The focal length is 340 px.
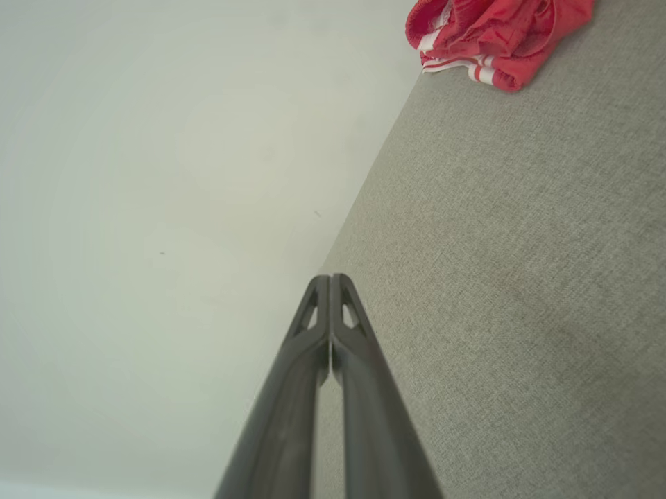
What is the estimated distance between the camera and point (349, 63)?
0.56m

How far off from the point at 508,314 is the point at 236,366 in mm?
730

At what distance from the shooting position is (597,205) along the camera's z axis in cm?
15.3

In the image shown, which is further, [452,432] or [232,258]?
[232,258]

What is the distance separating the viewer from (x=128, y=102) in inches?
21.65

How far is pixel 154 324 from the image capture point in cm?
66.5

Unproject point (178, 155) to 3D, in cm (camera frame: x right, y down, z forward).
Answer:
(-26.0, -15.8, 59.2)

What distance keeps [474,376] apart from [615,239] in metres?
0.10

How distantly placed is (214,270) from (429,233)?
516 mm

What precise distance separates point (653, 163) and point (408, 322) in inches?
6.64

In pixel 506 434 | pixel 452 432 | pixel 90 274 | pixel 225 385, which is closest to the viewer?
pixel 506 434

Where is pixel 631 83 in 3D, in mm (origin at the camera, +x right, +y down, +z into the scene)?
(142, -80, 157)

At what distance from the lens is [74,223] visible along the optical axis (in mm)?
547

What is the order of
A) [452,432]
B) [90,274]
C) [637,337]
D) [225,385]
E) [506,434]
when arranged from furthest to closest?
[225,385] > [90,274] > [452,432] > [506,434] > [637,337]

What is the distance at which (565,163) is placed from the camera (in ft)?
0.58

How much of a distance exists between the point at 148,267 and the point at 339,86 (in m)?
0.47

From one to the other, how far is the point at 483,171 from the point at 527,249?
0.08 meters

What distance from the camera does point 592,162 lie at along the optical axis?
6.39 inches

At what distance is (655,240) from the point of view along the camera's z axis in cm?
12.7

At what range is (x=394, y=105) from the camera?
59.1cm

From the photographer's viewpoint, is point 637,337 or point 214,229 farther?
point 214,229

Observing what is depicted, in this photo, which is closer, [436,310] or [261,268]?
[436,310]

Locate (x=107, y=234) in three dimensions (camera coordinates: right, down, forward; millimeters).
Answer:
(-378, -25, 579)
